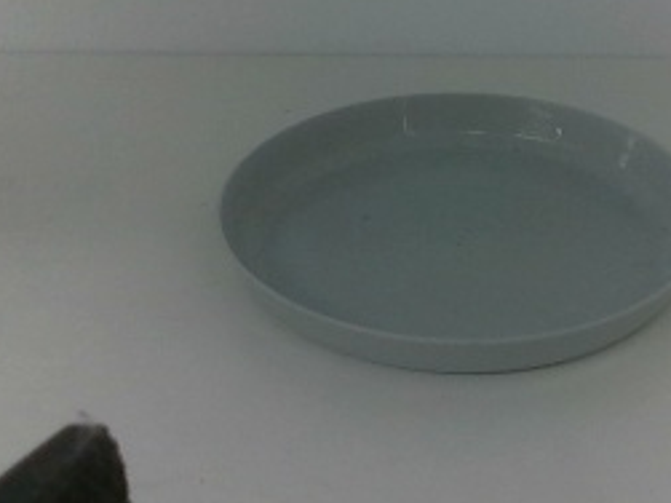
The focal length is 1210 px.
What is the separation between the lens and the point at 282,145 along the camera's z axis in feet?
1.659

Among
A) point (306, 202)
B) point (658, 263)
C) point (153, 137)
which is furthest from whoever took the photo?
point (153, 137)

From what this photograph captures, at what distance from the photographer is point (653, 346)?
0.421 metres

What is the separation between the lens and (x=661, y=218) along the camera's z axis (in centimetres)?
47.5

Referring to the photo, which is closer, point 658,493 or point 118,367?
point 658,493

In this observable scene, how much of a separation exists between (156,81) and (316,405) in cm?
26.7

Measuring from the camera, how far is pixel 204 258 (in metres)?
0.472

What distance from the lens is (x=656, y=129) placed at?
0.564 meters

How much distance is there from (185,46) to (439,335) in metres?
0.293

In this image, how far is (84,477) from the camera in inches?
4.19

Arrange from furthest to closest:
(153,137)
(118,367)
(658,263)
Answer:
(153,137), (658,263), (118,367)

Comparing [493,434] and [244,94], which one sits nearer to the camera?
[493,434]

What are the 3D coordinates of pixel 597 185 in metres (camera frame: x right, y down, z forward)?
(0.111, -0.028, 0.506)

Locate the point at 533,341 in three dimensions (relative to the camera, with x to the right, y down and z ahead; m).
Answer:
(0.065, 0.029, 0.394)

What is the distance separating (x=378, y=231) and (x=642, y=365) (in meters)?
0.120

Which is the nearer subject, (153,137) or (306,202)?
(306,202)

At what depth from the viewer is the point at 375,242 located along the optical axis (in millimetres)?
471

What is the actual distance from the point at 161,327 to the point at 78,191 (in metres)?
0.109

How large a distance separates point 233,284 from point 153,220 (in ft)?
0.194

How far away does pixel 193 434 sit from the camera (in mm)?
386

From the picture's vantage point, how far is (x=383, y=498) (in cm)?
36.2

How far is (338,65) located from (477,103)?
0.373ft

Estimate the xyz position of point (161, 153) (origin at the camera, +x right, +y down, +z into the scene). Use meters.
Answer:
(-0.077, -0.044, 0.545)
